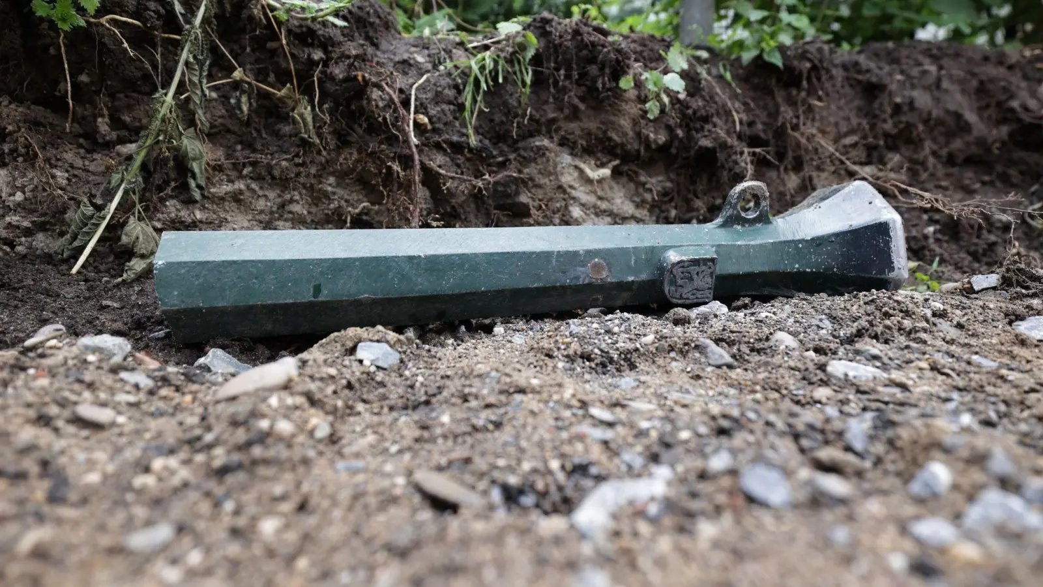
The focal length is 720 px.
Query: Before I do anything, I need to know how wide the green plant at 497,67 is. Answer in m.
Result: 0.112
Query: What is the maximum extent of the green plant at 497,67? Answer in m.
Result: 0.170
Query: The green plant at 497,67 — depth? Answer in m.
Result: 1.071
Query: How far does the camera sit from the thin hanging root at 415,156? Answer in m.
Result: 0.987
